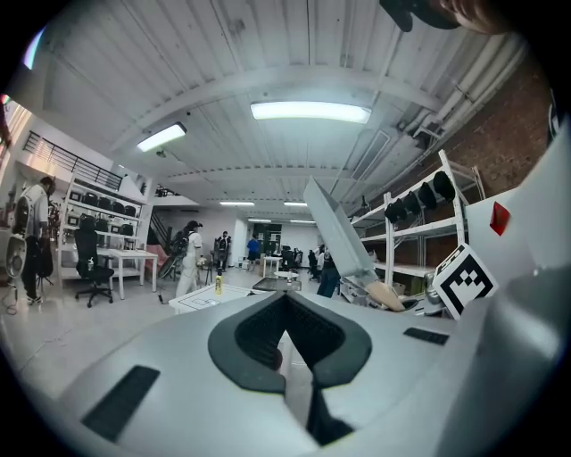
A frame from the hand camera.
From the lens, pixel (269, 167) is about 2.87m away.
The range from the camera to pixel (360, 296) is 1.98m.
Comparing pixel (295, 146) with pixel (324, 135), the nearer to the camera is pixel (324, 135).
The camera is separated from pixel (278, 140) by 2.05m.
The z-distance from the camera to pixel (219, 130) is 1.82m.
